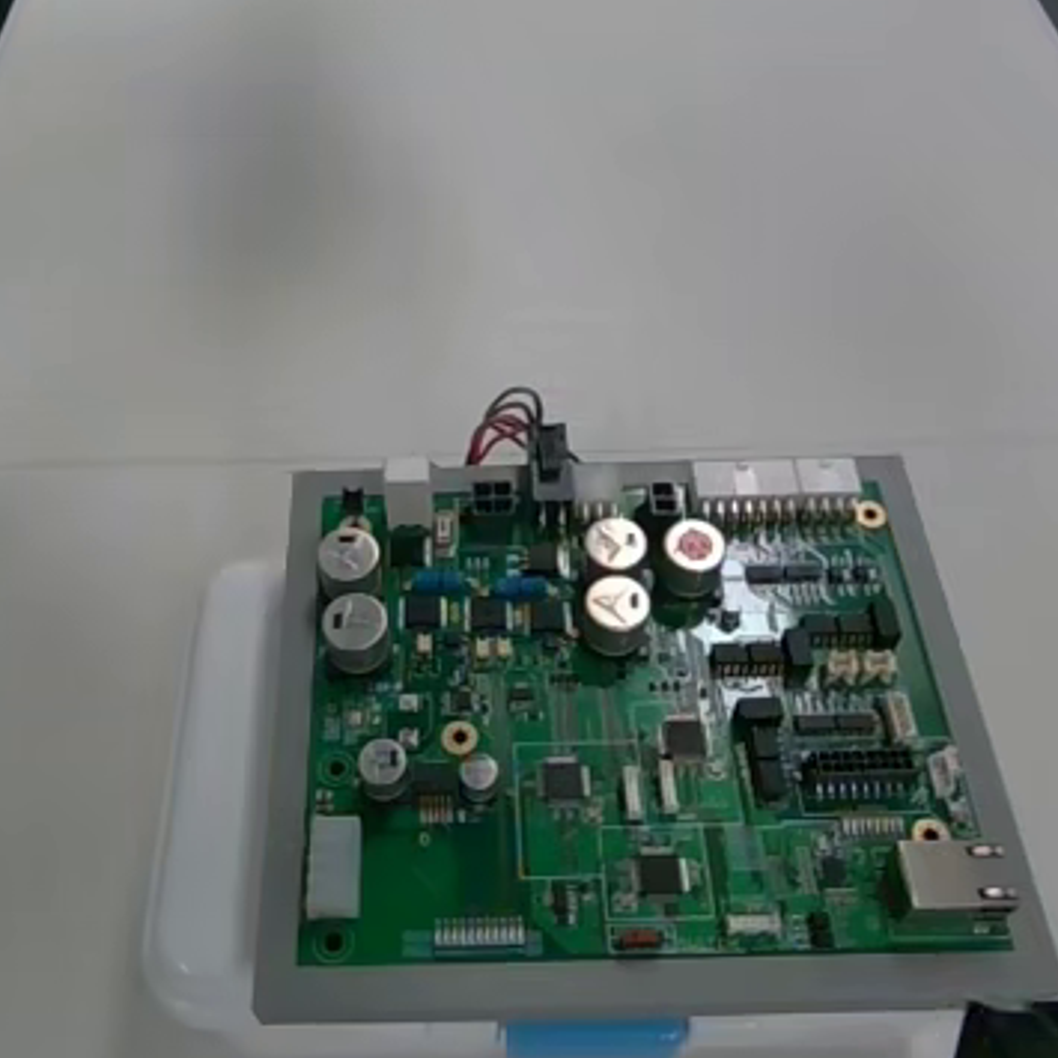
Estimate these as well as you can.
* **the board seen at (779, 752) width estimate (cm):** 17
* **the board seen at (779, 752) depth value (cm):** 31
